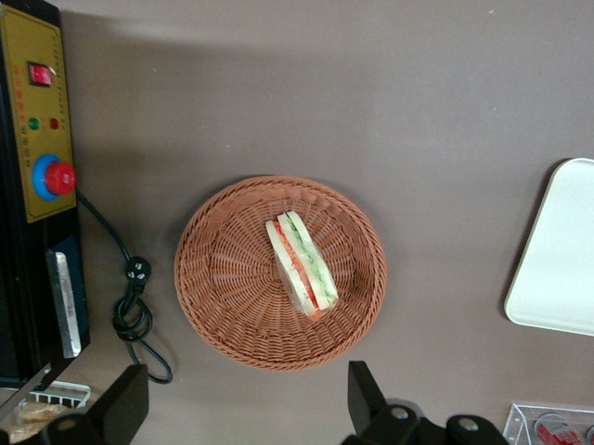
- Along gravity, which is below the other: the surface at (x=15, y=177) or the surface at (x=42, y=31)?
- the surface at (x=42, y=31)
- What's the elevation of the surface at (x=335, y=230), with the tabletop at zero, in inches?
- ~0.6 inches
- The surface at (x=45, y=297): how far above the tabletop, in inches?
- ~4.0 inches
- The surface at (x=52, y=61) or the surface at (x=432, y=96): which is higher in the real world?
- the surface at (x=52, y=61)
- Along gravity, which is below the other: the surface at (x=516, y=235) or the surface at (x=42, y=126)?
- the surface at (x=516, y=235)
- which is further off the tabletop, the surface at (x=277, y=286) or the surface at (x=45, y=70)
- the surface at (x=45, y=70)
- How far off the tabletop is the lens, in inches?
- ~20.3 inches
